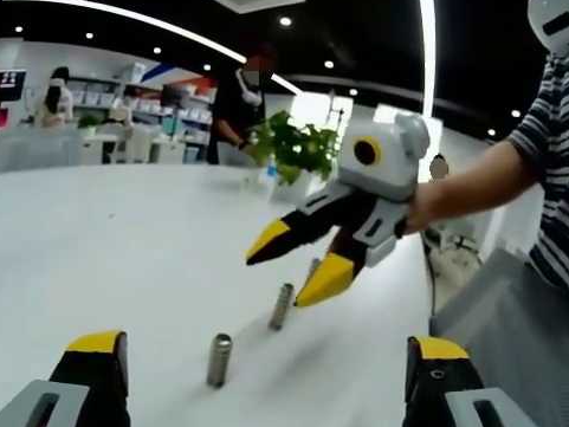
Query: The spot at pixel column 308, row 347 and the spot at pixel column 182, row 367: which one is nearer to the camera?
Result: the spot at pixel column 182, row 367
Query: What's the z-distance of the spot at pixel column 301, row 156 from the camera?
Result: roughly 86.7 centimetres
Query: Could you check which is nearer to the camera, the spot at pixel column 144, row 252 or the spot at pixel column 375, row 376?
Result: the spot at pixel column 375, row 376
Query: Range to the spot at pixel column 470, row 253?
Result: roughly 370.2 centimetres
